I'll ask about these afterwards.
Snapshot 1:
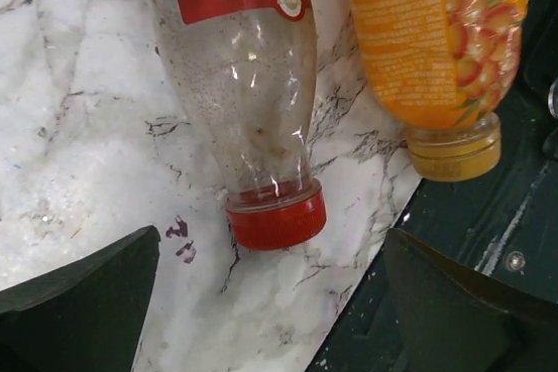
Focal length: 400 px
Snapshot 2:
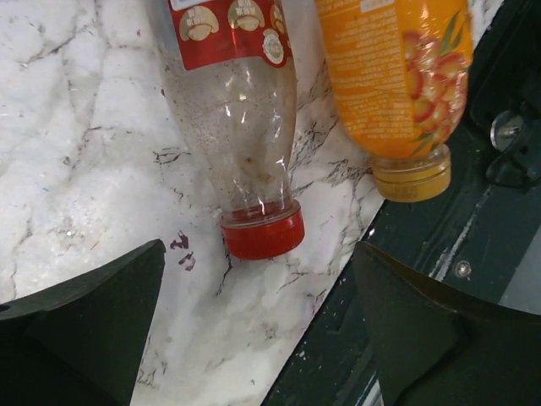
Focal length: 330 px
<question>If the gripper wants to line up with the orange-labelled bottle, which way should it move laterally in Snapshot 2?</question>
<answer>right</answer>
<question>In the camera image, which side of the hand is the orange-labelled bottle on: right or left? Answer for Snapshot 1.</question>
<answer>right</answer>
